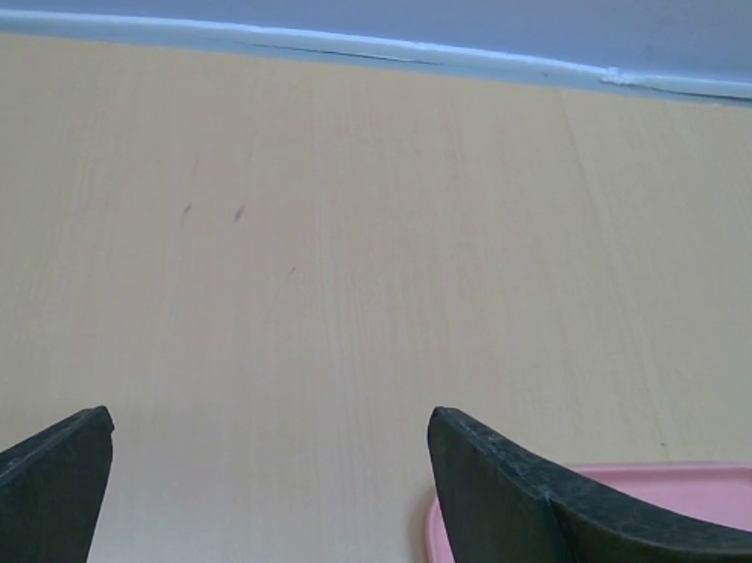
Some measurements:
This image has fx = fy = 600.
Along the approach axis only, how far from the fingertips to the pink tray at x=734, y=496?
a) 4.0 cm
b) 6.0 cm
c) 1.7 cm
d) 2.6 cm
b

Sideways adjustment for the pink tray?
a) left 24.8 cm
b) right 24.8 cm
b

